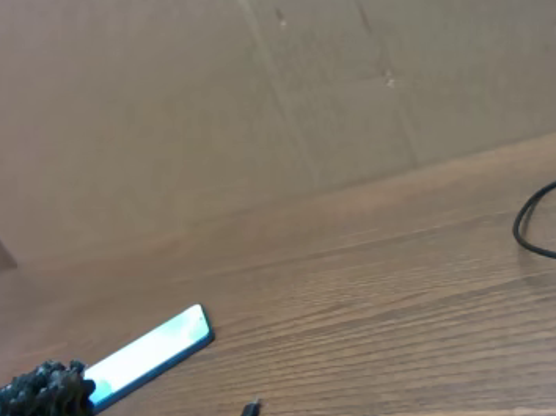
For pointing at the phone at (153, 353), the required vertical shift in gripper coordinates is down.
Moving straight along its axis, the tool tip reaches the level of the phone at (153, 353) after 31cm.
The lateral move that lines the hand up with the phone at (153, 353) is 18cm left.
